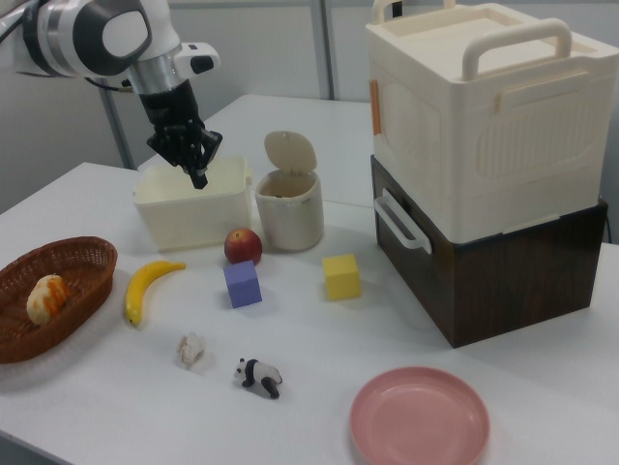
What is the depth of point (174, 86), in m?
0.826
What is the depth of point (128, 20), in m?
0.708
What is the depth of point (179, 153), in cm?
90.1
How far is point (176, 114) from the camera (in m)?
0.839
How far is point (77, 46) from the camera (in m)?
0.681
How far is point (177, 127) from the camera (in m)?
0.875
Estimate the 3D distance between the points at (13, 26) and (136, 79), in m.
0.158
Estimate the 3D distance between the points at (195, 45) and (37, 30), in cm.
21.7
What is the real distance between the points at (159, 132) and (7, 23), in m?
0.249
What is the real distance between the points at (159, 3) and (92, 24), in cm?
11.5
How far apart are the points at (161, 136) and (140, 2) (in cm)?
21.4
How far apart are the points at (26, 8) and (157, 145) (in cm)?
26.2
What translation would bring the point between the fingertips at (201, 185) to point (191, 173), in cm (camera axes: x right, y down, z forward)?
-1.2, -1.6, -2.5
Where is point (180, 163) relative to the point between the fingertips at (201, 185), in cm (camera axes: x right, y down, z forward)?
-2.7, -3.2, -3.3
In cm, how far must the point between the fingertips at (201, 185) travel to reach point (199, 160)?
5.6
